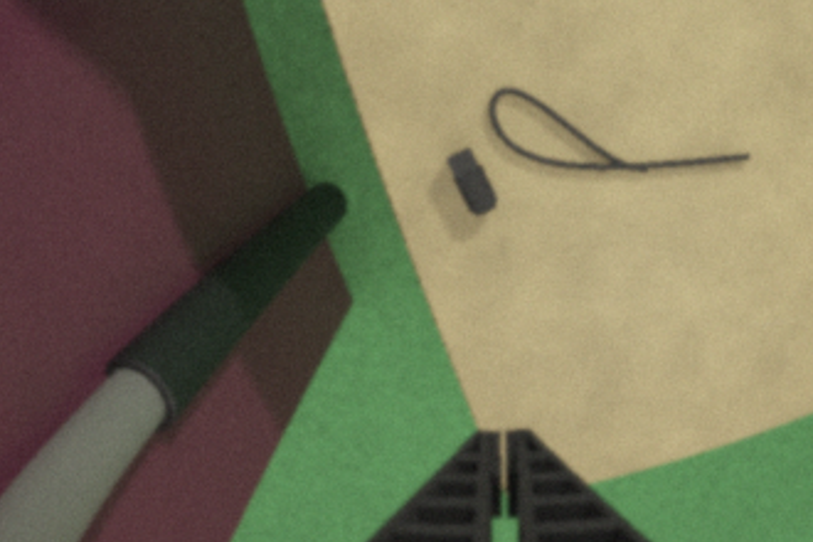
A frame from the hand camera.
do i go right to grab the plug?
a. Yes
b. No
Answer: b
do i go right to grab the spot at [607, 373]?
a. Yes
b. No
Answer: a
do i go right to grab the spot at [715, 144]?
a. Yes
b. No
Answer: a
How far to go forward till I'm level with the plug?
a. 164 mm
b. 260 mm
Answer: b
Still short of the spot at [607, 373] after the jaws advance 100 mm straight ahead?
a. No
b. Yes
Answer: b
